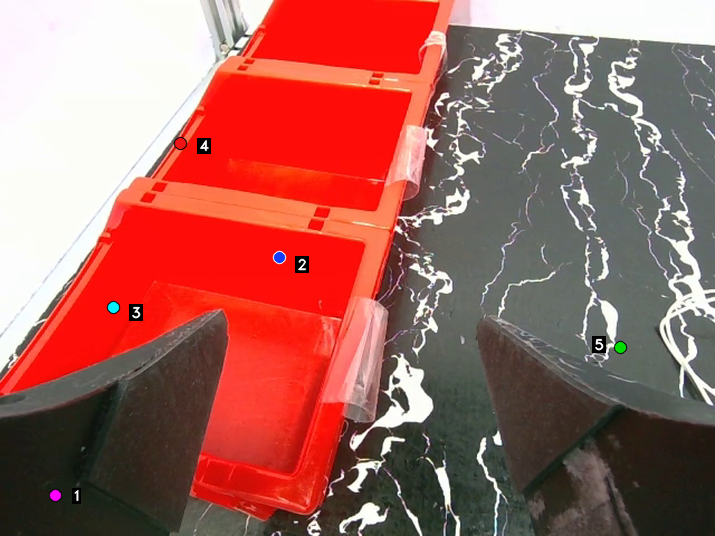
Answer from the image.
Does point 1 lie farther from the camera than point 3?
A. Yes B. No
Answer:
B
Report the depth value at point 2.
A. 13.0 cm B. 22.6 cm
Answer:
B
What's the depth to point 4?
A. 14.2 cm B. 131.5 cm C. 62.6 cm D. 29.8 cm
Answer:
D
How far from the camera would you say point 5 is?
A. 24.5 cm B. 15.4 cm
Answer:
A
